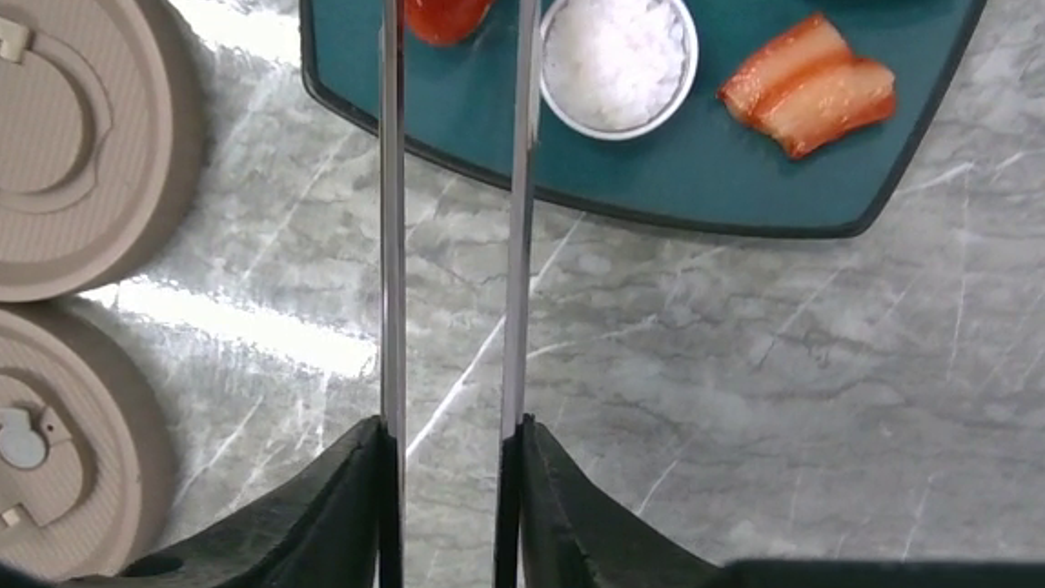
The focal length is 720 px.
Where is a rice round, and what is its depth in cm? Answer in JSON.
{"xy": [614, 42], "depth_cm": 18.4}
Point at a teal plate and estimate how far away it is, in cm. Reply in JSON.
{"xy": [707, 175], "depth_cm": 20.5}
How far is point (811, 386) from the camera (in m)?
0.235
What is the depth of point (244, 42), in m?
0.222
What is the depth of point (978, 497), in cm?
24.0
